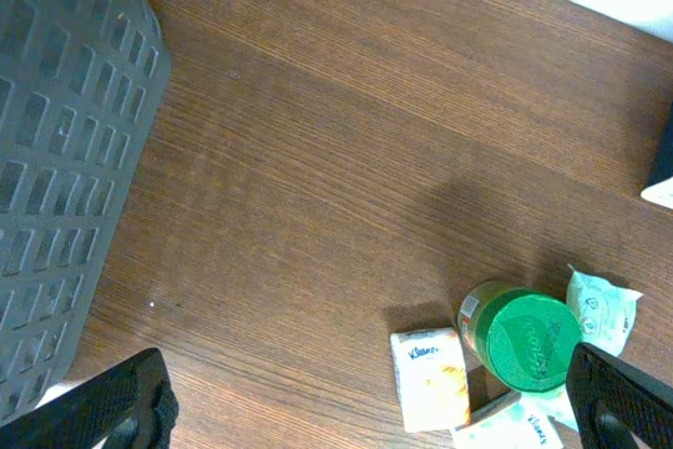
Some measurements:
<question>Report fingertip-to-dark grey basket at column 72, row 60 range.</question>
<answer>My estimate: 24.8 centimeters.</answer>
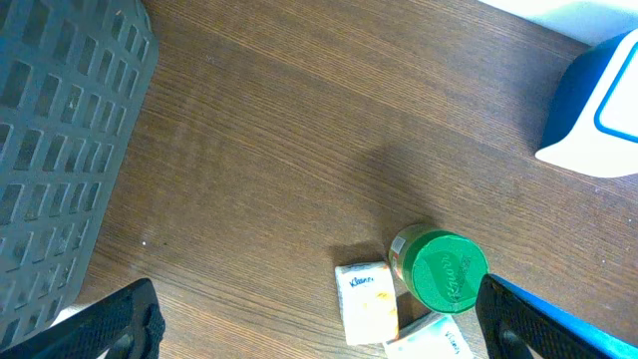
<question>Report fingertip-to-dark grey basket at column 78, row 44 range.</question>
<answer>My estimate: 23.9 centimeters.</answer>
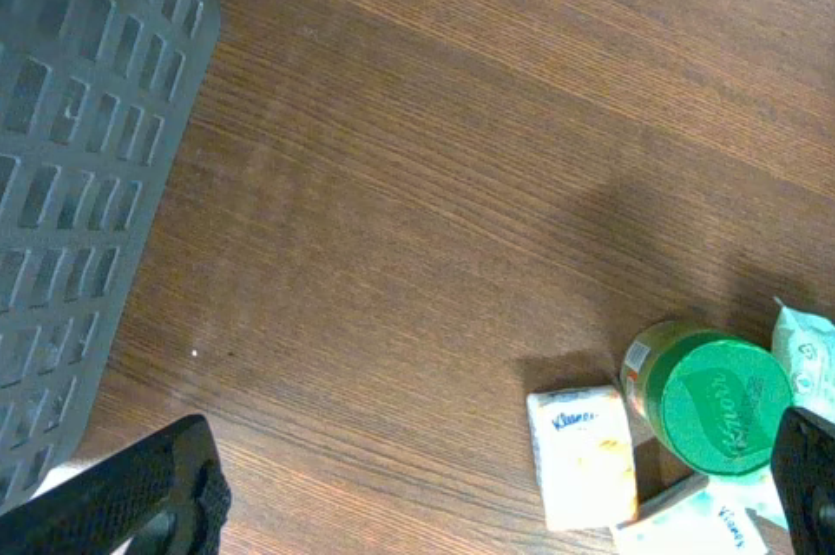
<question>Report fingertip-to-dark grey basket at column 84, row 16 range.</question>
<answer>My estimate: 24.8 centimeters.</answer>
